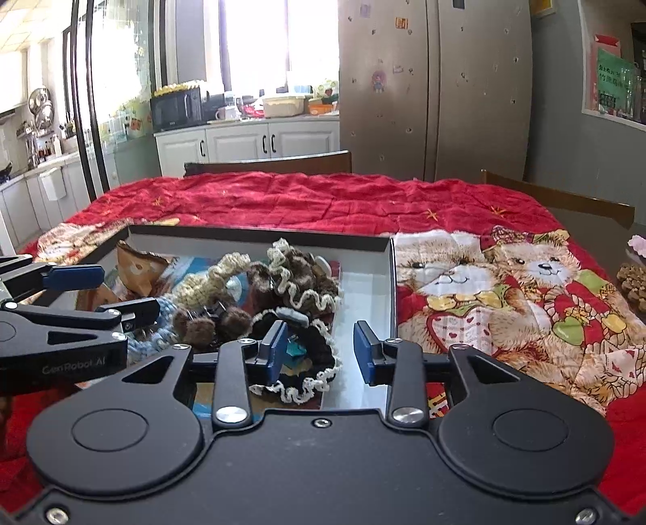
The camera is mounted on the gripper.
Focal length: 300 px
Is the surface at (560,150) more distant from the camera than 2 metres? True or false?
False
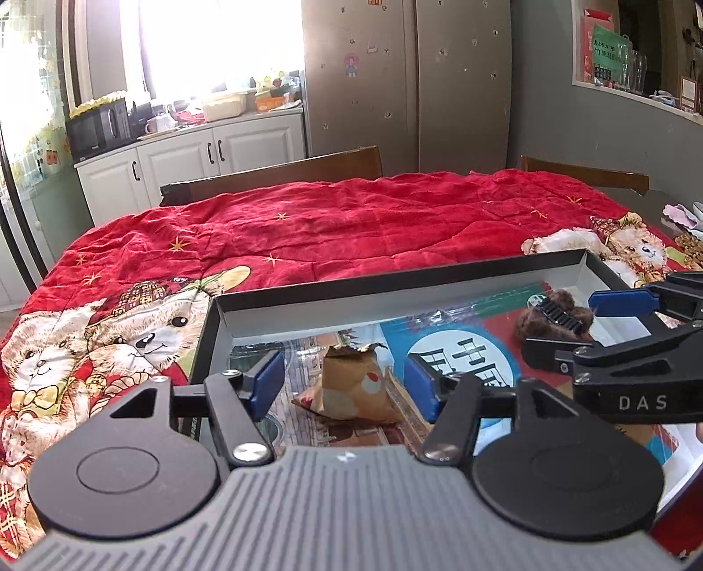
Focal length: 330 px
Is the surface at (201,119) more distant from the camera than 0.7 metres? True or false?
True
